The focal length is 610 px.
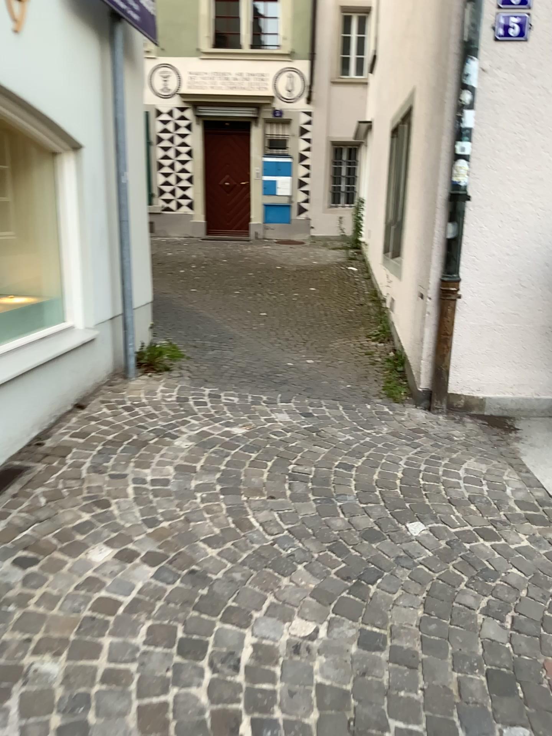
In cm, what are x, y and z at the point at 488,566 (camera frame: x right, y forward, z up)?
(85, 247, -81)

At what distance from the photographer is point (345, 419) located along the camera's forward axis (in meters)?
3.96

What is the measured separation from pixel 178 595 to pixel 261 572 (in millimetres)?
340

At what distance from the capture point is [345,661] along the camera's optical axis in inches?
77.9

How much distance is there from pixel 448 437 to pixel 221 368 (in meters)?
1.82

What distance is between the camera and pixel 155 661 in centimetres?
188

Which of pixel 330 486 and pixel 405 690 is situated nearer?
pixel 405 690

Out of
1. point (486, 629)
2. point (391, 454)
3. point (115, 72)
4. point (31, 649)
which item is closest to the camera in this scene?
point (31, 649)

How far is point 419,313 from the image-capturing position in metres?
4.50

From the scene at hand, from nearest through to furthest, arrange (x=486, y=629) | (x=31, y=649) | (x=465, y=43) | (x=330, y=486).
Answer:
(x=31, y=649) → (x=486, y=629) → (x=330, y=486) → (x=465, y=43)

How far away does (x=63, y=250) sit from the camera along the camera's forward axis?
152 inches

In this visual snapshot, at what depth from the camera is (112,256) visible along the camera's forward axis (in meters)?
4.31

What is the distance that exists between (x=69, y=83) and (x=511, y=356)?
329cm

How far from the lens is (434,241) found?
13.6 feet

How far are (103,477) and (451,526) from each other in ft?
5.34

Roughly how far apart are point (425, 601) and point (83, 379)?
100 inches

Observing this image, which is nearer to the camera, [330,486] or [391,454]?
[330,486]

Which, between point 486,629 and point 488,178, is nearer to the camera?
point 486,629

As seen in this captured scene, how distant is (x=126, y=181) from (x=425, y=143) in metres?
2.21

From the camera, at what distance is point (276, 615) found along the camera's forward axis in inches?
84.1

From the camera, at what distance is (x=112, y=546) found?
94.6 inches

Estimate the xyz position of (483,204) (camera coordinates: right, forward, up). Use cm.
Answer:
(135, 402, 106)

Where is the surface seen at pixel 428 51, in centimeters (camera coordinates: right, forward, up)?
(109, 441, 226)
